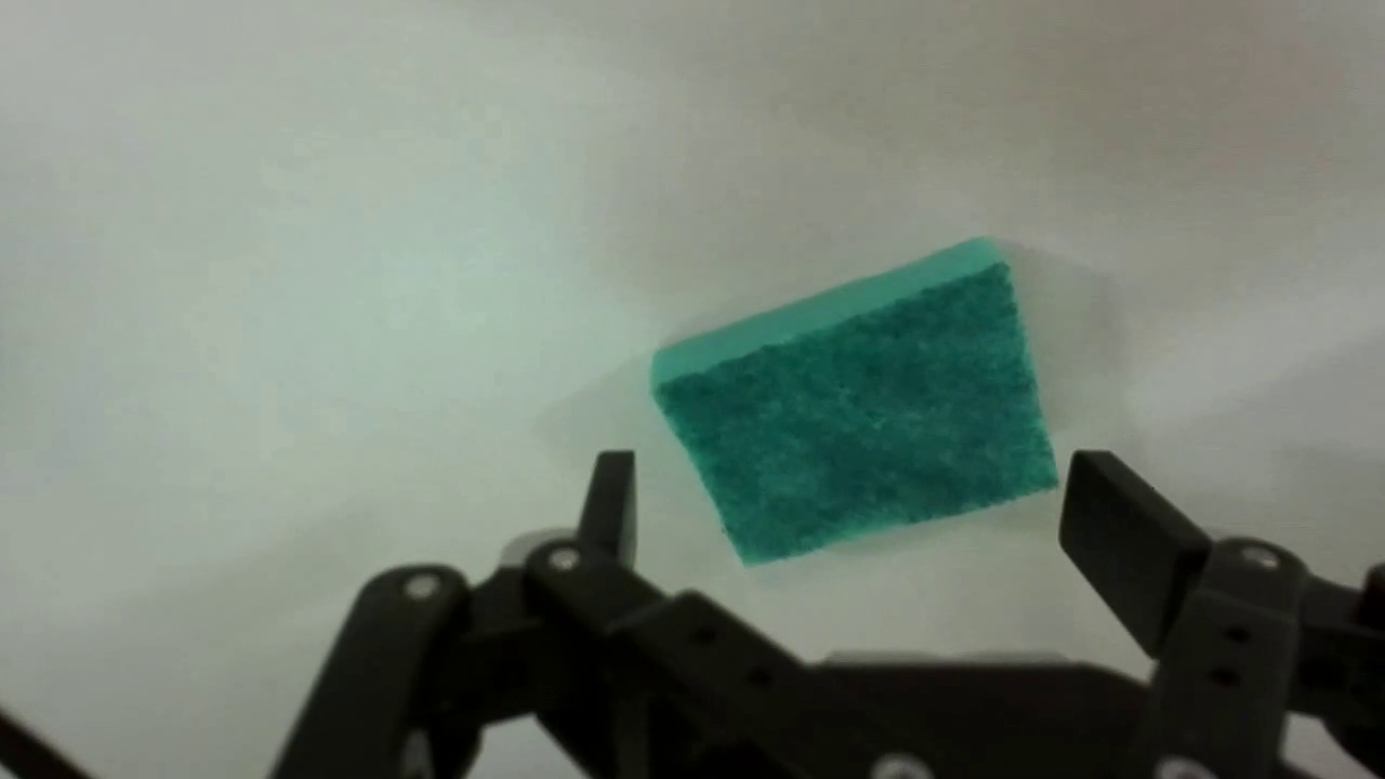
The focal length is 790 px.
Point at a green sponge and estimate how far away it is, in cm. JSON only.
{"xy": [866, 410], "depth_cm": 18.7}
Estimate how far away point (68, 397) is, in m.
0.208
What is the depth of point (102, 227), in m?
0.186
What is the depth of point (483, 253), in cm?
18.5
